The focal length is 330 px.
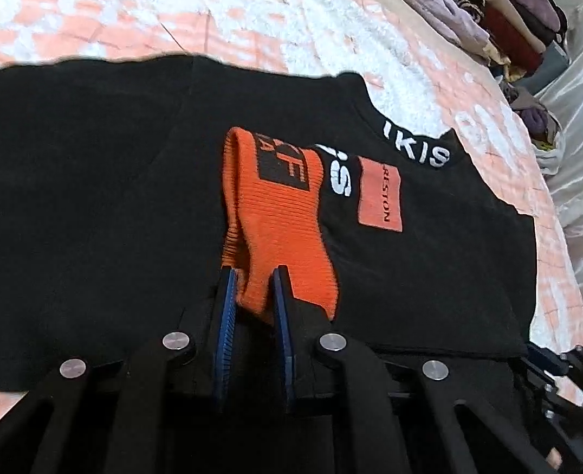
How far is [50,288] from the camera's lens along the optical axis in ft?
0.30

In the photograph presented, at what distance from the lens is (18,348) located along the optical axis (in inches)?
3.20

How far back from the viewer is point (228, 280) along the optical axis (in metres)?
0.11

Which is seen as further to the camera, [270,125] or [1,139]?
[270,125]

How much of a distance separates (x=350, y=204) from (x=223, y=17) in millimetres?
181

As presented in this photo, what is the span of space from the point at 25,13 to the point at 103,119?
13.1cm

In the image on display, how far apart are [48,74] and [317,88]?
0.16 meters

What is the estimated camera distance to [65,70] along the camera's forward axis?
11.8 centimetres

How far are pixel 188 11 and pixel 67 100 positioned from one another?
146mm

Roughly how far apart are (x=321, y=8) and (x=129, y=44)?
234 mm

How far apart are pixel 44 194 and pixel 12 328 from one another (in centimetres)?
5.3

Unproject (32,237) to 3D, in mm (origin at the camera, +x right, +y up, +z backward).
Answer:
(-92, -3, -93)

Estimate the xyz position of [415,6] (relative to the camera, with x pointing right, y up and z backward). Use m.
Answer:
(0.291, 0.484, -0.564)

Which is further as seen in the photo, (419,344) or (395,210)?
(395,210)

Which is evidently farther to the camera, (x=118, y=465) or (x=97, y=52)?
(x=97, y=52)

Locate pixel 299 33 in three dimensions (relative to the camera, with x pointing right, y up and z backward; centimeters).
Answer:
(1.1, 18.1, -26.1)

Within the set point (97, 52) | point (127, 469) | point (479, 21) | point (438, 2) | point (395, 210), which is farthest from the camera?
point (479, 21)

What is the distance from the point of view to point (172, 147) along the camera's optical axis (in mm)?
137

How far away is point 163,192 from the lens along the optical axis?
0.13 meters

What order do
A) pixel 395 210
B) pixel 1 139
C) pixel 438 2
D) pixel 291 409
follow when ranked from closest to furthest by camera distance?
pixel 291 409 < pixel 1 139 < pixel 395 210 < pixel 438 2

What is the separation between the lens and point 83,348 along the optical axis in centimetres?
9.0

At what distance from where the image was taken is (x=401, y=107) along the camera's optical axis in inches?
11.88

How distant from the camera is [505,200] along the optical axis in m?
0.38
